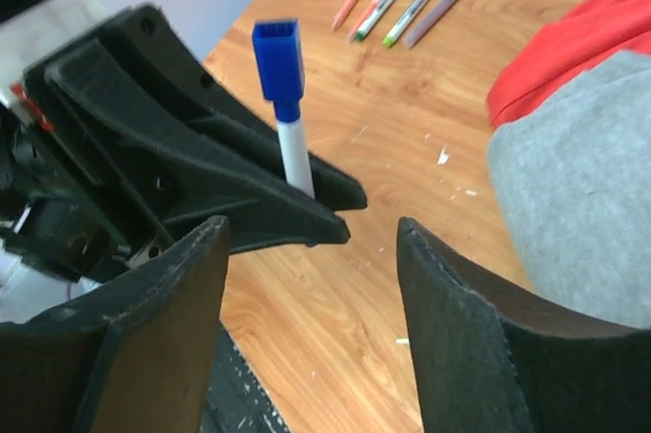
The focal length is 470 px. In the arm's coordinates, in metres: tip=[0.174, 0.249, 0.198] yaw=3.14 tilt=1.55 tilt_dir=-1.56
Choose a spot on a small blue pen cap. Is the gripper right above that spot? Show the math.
Small blue pen cap: pixel (275, 38)
Going straight down, the gripper lands at: (487, 368)
Error right in the picture ≈ 0.019 m, ignoring height (the point only appears left of the landing spot because of the viewpoint)
Error up in the picture ≈ 0.039 m
Picture right, in the arm's axes = (cos(yaw), sin(yaw)) = (cos(3.14), sin(3.14)) = (-1.000, 0.002)
Picture up, in the arm's axes = (-sin(yaw), cos(yaw)) = (-0.002, -1.000)
Move = error right × picture right + error up × picture up = 0.019 × (-1.000, 0.002) + 0.039 × (-0.002, -1.000) = (-0.019, -0.039) m
Goal = tip + move = (0.174, 0.249) + (-0.019, -0.039) = (0.155, 0.210) m
Distance to move = √((-0.019)² + (-0.039)²) = 0.043 m
Lined up (within 0.02 m)? 0.043 ≥ 0.02, so no
